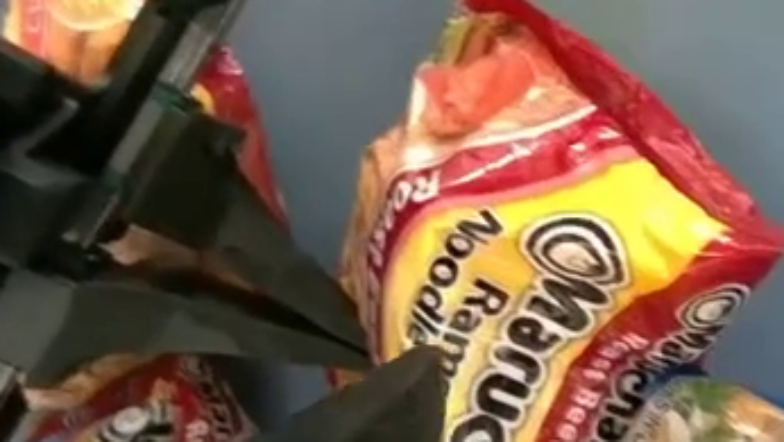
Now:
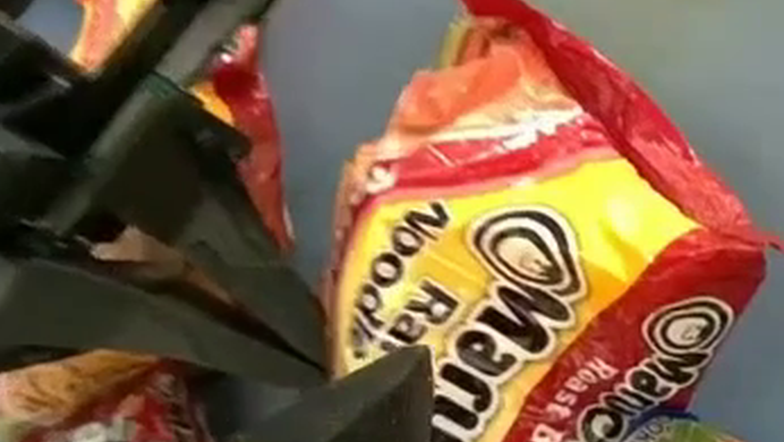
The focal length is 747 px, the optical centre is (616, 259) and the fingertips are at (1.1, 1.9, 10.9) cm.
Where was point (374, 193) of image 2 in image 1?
[420, 202]
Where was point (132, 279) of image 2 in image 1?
[158, 280]
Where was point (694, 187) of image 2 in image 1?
[709, 184]
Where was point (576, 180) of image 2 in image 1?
[607, 183]
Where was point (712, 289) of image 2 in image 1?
[738, 278]
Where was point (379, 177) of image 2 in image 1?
[422, 187]
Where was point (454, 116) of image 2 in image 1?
[479, 122]
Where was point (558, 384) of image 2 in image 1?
[595, 354]
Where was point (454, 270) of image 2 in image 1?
[504, 268]
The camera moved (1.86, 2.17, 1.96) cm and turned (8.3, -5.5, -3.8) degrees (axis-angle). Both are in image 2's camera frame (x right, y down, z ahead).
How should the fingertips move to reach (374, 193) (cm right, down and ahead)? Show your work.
Same point in image 1: (420, 202)
Lens distortion: small
Corrected for the turn = (420, 202) rotated by (-8.3, 5.5, 3.8) degrees = (496, 300)
Shift in x = 496 - 374 = 122 px
Pixels from centre = 496 - 616 = -120 px
Depth = (focal length * move right - pixels from centre * move ahead) / shift = (747 * 1.86 - (-120) * 1.96) / 122 = (1389.42 - (-235.2)) / 122 = 1624.62 / 122 = 13.3 cm
Right of the camera = (x - centre x) * depth / focal length = (374 - 616) * 13.3 / 747 = -4.3 cm
Down from the camera = (y - centre y) * depth / focal length = (193 - 259) * 13.3 / 747 = -1.2 cm
Offset = (right, down, depth) - fingertips = (-4.3, -1.2, 13.3) - (1.1, 1.9, 10.9) = (-5.4, -3.1, 2.4) cm
Is that point where the fingertips would close? no
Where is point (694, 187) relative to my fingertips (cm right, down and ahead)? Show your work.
Same point in image 1: (709, 184)
Lens distortion: small
Corrected for the turn = (709, 184) rotated by (-8.3, 5.5, 3.8) degrees = (784, 301)
Shift in y = 301 - 187 = 114 px
Pixels from centre = 301 - 259 = 42 px
Depth = (focal length * move down - pixels from centre * move ahead) / shift = (747 * 2.17 - 42 * 1.96) / 114 = (1620.99 - 82.32) / 114 = 1538.67 / 114 = 13.5 cm
Right of the camera = (x - centre x) * depth / focal length = (694 - 616) * 13.5 / 747 = 1.4 cm
Down from the camera = (y - centre y) * depth / focal length = (187 - 259) * 13.5 / 747 = -1.3 cm
Offset = (right, down, depth) - fingertips = (1.4, -1.3, 13.5) - (1.1, 1.9, 10.9) = (0.3, -3.2, 2.6) cm
Is that point where the fingertips would close? no
